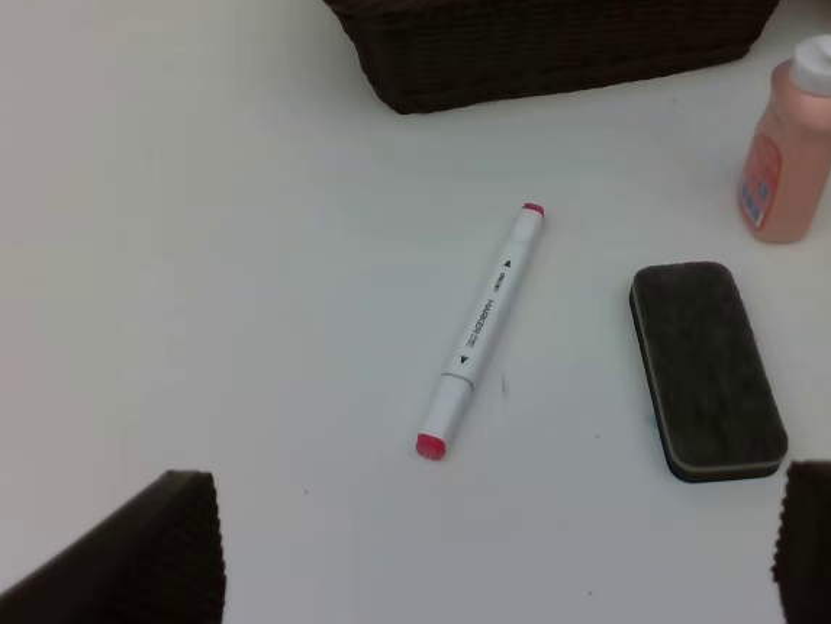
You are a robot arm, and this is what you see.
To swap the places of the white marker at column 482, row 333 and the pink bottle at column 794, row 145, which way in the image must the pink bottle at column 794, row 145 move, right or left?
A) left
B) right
A)
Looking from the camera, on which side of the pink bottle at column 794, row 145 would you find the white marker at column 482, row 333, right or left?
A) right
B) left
B)
